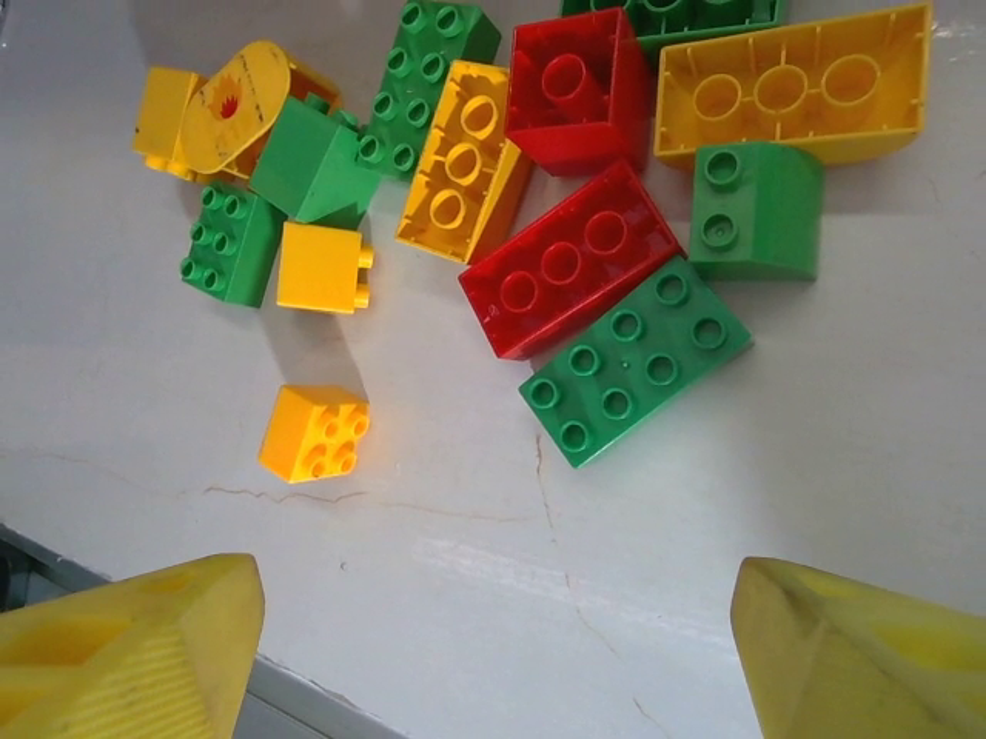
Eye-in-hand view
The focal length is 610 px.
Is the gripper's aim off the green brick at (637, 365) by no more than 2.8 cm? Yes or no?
No.
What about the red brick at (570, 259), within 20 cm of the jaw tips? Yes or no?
Yes.
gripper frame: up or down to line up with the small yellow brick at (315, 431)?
You'd move down.
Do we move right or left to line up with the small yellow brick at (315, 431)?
Left, no doubt.
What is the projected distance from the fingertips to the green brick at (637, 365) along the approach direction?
8.8 cm ahead.
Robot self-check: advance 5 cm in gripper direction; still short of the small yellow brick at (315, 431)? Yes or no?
Yes.
